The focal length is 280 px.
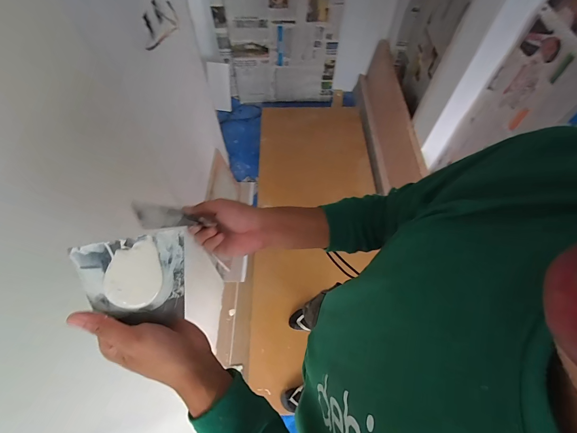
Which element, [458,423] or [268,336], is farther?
[268,336]

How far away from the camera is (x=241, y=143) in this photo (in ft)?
7.135

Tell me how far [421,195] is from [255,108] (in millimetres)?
2257

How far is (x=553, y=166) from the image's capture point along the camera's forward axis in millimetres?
216

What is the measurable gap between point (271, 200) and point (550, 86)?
4.793 ft

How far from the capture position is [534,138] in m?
0.248

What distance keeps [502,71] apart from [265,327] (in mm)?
1540

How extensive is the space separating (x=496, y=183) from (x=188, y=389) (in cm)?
34.9

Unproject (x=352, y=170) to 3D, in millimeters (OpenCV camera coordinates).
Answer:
(453, -324, 2004)

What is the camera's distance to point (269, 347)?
1.387 metres

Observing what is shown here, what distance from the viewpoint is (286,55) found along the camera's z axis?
2075 mm

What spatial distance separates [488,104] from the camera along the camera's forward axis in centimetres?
124.4

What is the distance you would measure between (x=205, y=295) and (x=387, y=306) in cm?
143.0

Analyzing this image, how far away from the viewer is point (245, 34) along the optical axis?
6.331 ft

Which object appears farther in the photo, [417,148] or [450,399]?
[417,148]

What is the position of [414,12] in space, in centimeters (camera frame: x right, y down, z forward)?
(78.1, -126.3, 176.0)

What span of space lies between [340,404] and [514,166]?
0.305 metres

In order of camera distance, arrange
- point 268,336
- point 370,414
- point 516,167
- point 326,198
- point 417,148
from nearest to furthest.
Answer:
point 516,167 → point 370,414 → point 268,336 → point 417,148 → point 326,198

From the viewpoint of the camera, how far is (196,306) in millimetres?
1527

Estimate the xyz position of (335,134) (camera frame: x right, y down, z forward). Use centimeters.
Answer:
(34.3, -59.3, 206.6)

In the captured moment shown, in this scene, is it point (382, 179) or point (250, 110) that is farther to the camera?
point (250, 110)

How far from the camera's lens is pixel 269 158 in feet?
6.731

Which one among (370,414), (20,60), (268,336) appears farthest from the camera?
(268,336)
